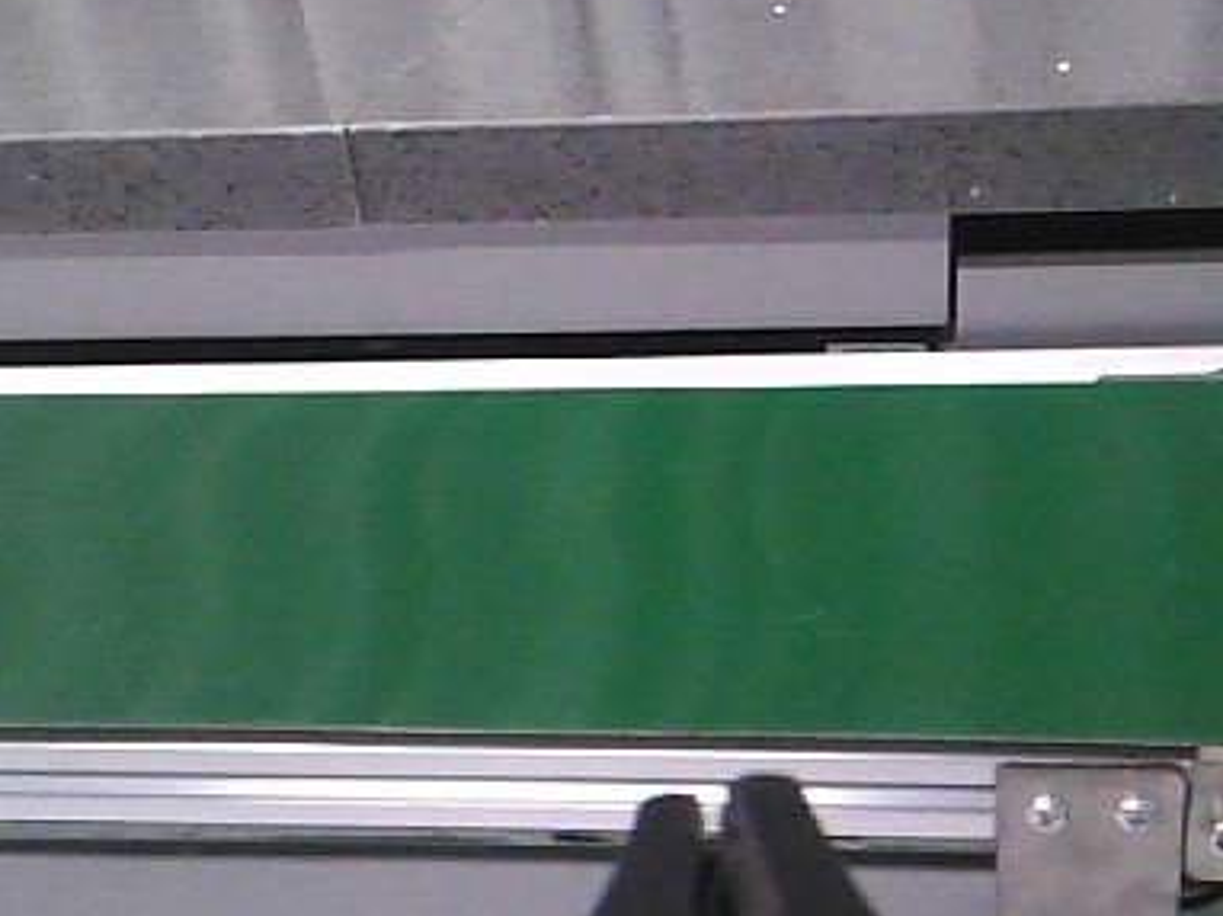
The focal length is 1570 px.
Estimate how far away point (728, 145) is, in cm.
56.5
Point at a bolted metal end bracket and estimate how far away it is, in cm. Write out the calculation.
Position in the image: (1086, 831)
Opposite edges: (1000, 901), (1179, 901)
Size in pixels = 1179 - 1000 = 179 px
Actual size ≈ 3.3 cm
Depth = focal length × actual size / size in pixels = 1570 × 3.3 / 179 = 28.9 cm
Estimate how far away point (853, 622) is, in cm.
32.5
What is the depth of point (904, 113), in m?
0.553
